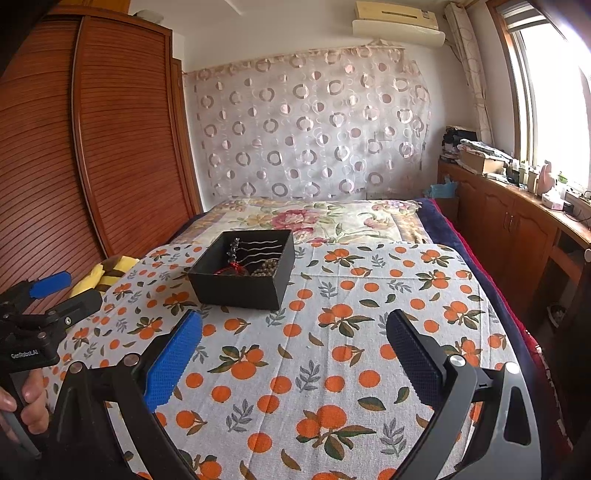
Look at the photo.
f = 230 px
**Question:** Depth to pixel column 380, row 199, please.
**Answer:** Roughly 208 cm

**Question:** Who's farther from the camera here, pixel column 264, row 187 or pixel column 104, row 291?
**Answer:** Pixel column 264, row 187

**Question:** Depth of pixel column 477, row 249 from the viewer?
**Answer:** Roughly 125 cm

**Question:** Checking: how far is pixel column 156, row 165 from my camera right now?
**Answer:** Roughly 103 cm

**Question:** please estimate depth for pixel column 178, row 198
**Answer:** Roughly 126 cm

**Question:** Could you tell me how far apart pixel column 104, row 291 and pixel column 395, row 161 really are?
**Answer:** Roughly 224 cm

